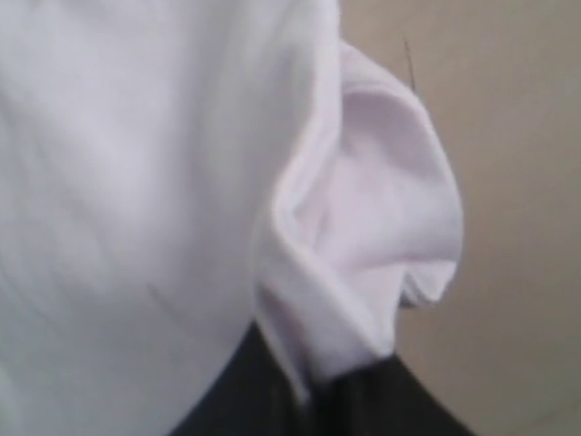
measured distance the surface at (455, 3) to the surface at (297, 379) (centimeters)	8.6
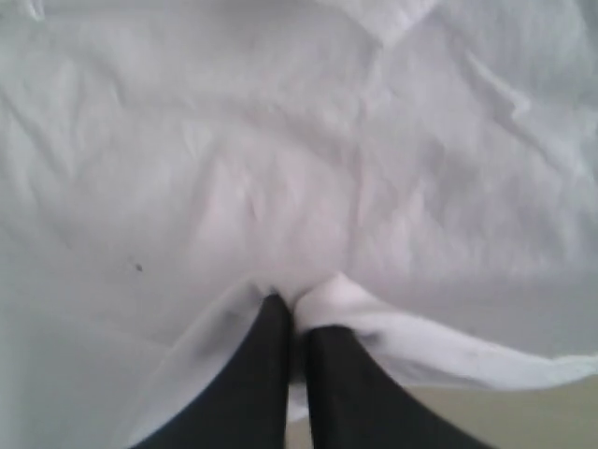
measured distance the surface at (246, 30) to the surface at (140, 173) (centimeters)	10.2
